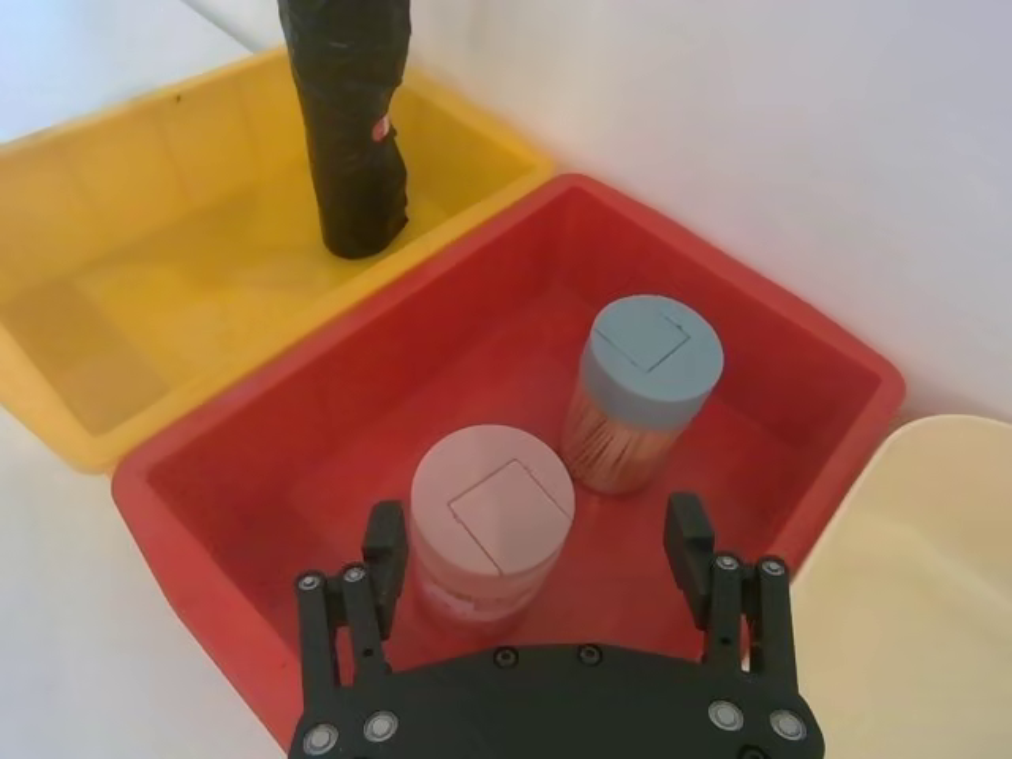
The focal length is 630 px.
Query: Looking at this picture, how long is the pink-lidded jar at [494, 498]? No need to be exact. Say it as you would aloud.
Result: Seven centimetres.
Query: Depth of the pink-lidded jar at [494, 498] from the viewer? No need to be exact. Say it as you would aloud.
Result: Nineteen centimetres.
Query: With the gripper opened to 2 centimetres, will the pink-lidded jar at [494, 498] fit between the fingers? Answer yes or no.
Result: No.
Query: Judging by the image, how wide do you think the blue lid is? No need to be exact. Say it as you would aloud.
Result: Five centimetres.
